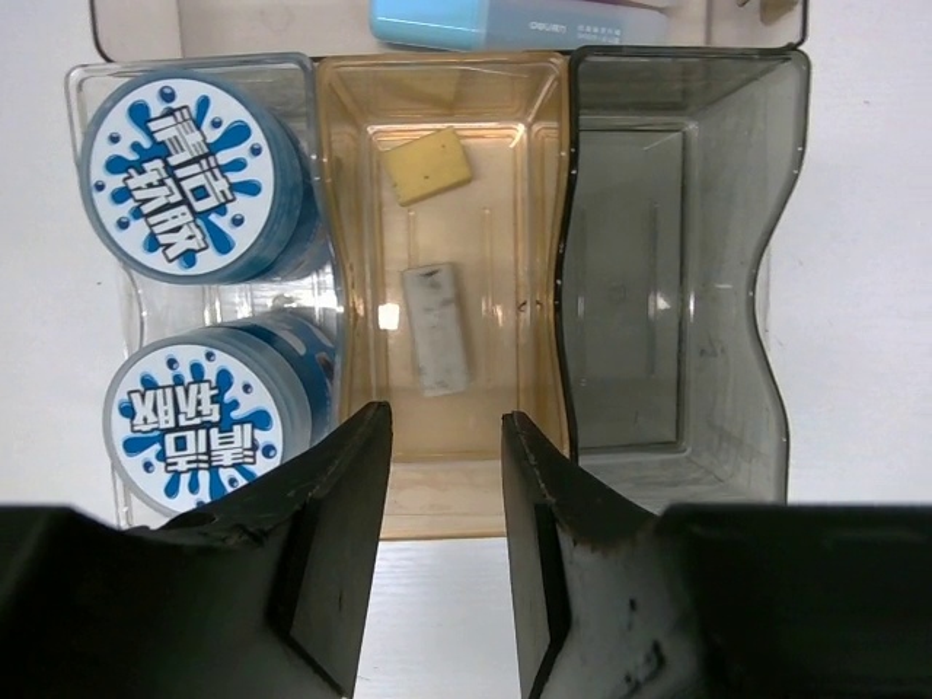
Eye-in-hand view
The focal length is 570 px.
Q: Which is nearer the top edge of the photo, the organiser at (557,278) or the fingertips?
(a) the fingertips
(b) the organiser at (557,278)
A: b
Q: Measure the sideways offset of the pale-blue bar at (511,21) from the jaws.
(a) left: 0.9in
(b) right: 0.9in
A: b
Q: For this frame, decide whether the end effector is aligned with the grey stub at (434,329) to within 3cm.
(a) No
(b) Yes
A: a
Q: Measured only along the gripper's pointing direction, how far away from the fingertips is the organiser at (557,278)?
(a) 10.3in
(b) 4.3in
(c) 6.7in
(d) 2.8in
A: d
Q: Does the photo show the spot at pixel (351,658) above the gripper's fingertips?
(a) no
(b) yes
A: a
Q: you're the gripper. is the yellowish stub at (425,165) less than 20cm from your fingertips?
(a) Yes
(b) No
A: a
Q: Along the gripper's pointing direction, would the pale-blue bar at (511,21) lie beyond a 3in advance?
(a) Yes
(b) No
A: a
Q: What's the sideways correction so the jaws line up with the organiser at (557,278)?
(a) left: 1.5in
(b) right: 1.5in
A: b
